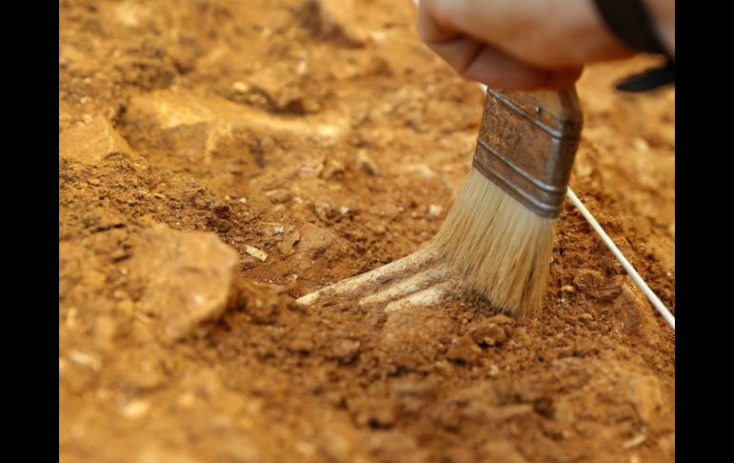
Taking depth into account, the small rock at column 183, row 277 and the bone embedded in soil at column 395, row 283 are 127 mm apart.
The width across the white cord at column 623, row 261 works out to 3 mm.
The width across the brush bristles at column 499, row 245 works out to 52 mm.
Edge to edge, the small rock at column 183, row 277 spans 44 mm.
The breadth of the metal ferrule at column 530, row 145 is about 47 mm.
